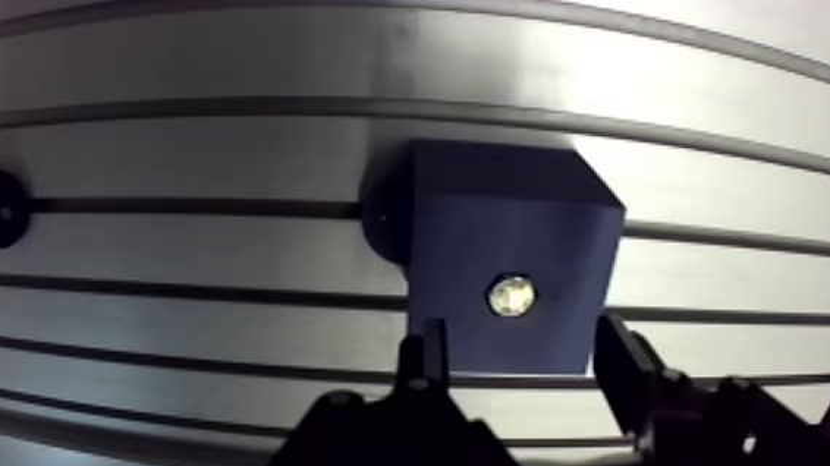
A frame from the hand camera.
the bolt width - 1.8 centimetres
